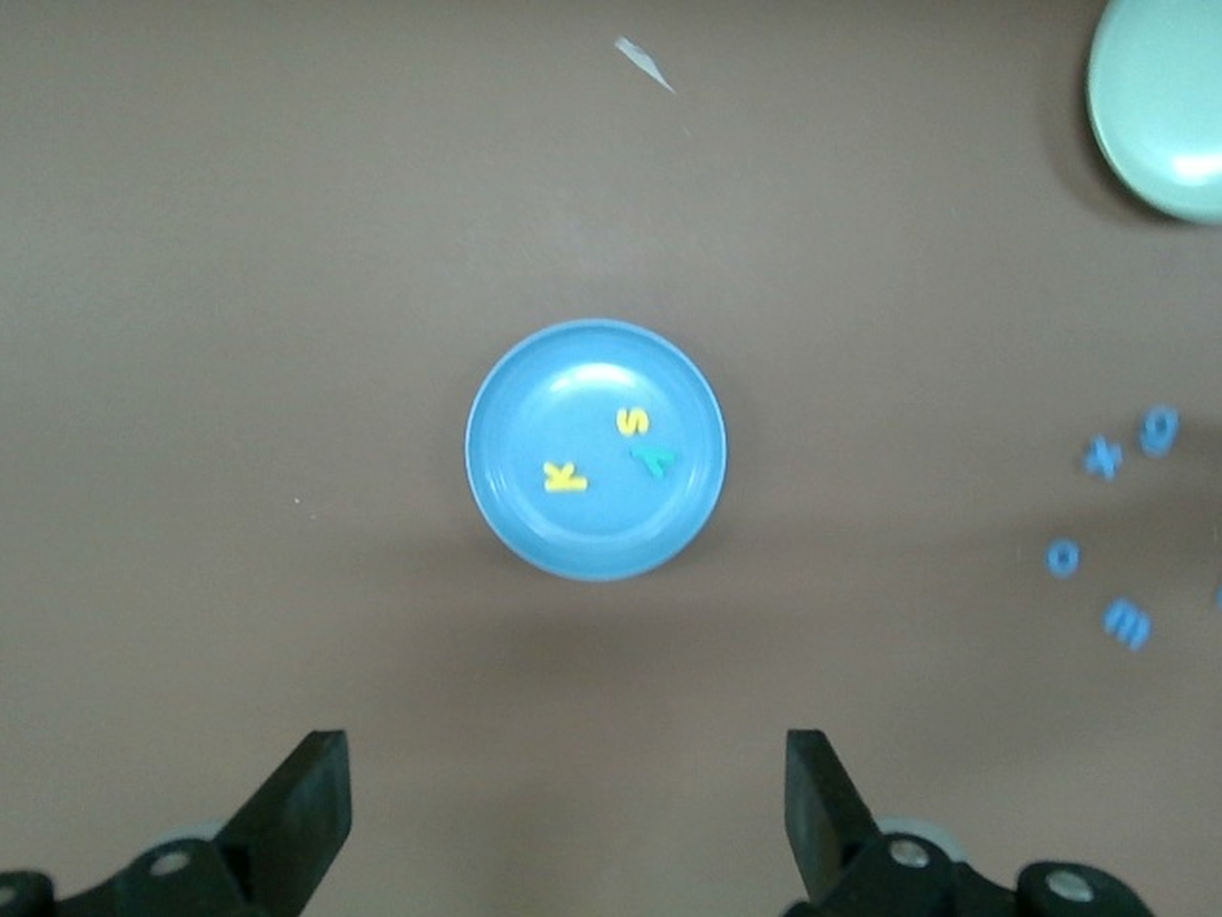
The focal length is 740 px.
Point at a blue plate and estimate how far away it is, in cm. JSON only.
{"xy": [596, 430], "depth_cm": 57.9}
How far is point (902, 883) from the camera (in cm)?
9.8
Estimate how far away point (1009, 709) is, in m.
0.620
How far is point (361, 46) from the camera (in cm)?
54.7
